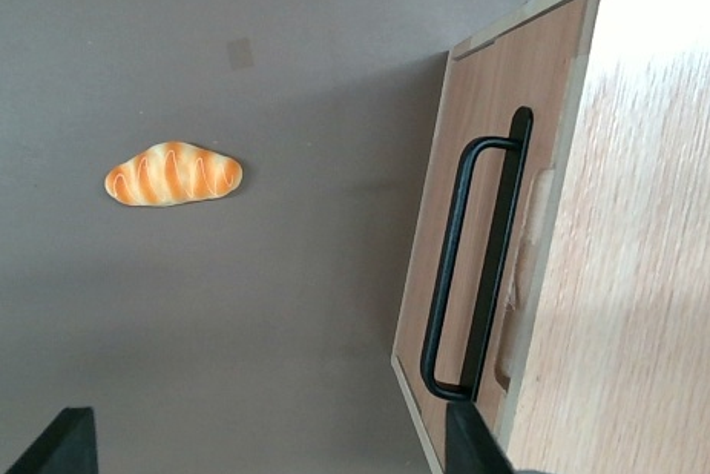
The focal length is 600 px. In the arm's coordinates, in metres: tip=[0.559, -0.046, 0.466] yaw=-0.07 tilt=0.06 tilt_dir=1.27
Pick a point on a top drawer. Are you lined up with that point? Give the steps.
Top drawer: pixel (473, 149)
Where the gripper would land: (291, 198)
Gap right in the picture: about 0.114 m
Gap up in the picture: about 0.058 m
Picture right, in the arm's axes = (cos(yaw), sin(yaw)) = (cos(-0.07), sin(-0.07)) = (0.998, -0.070)
Picture up, in the arm's axes = (-sin(yaw), cos(yaw)) = (0.070, 0.998)
Move = gap right * picture right + gap up * picture up = 0.114 * (0.998, -0.070) + 0.058 * (0.070, 0.998) = (0.118, 0.050) m
Goal = tip + move = (0.559, -0.046) + (0.118, 0.050) = (0.677, 0.004) m
Distance to move = sqrt(0.118^2 + 0.050^2) = 0.128 m
Lined up (within 0.02 m)? 0.128 >= 0.02, so no
